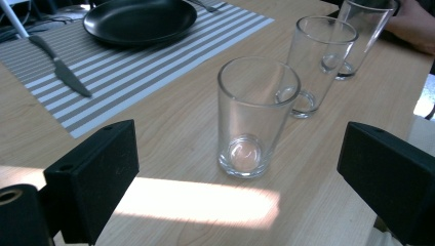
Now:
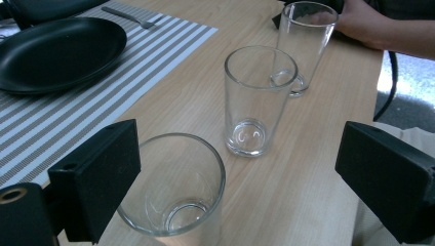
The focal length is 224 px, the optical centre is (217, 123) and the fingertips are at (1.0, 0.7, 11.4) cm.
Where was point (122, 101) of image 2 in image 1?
[189, 62]
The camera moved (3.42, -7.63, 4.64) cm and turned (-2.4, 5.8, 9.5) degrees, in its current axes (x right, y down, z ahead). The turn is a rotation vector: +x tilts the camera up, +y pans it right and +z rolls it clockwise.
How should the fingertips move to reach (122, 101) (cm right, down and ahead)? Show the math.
Same point in image 1: (189, 62)
Lens distortion: small
With the camera's turn undone = (189, 62) rotated by (2.4, -5.8, -9.5) degrees = (154, 58)
Shift in y = 58 − 101 = -43 px
Pixels from centre = 58 − 123 = -65 px
Depth = (focal length × move down − pixels from centre × move ahead) / shift = (224 × (-7.63) − (-65) × 4.64) / (-43) = (-1709.12 − (-301.6)) / (-43) = -1407.52 / (-43) = 32.7 cm
Right of the camera ≈ -14.0 cm
Down from the camera ≈ -3.1 cm
Offset = (right, down, depth) − fingertips = (-14.0, -3.1, 32.7) − (1.0, 0.7, 11.4) = (-15.0, -3.8, 21.3) cm
Between the fingers? no
